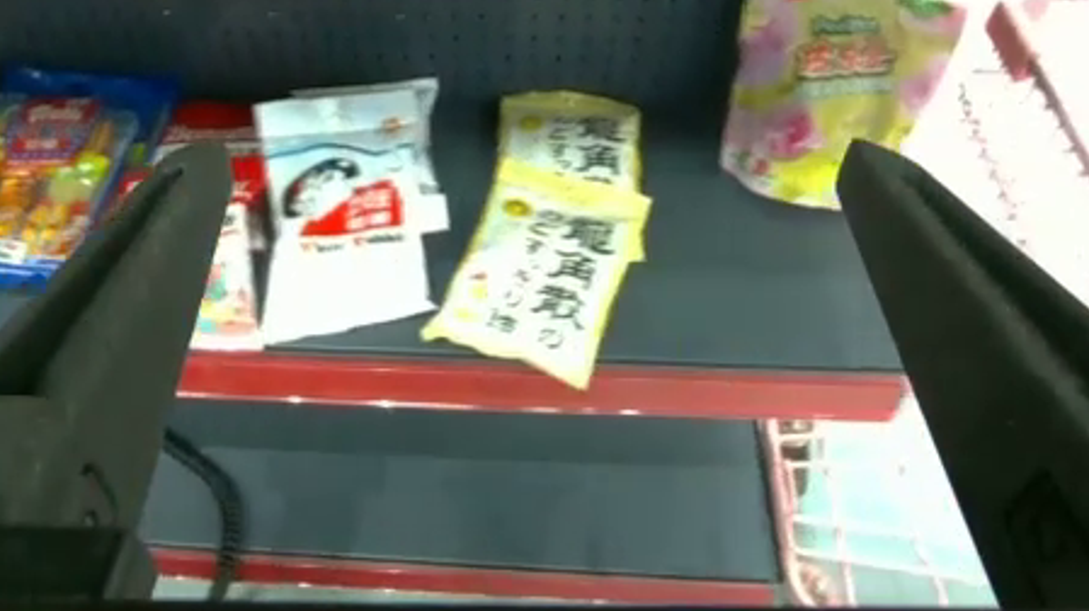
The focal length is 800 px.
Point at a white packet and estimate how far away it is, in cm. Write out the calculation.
Pixel: (340, 141)
Opposite edges: (273, 220), (408, 212)
Size in the image = √((408 - 273)² + (220 - 212)²) = 135 px
Actual size ≈ 11.4 cm
Depth = focal length × actual size / size in the image = 800 × 11.4 / 135 = 67.6 cm
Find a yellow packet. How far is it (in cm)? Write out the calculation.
Pixel: (556, 243)
Opposite edges: (474, 241), (612, 300)
Size in the image = √((612 - 474)² + (300 - 241)²) = 150 px
Actual size ≈ 12.3 cm
Depth = focal length × actual size / size in the image = 800 × 12.3 / 150 = 65.6 cm
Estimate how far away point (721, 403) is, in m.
0.65
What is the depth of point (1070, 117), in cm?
50.9
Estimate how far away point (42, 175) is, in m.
0.71
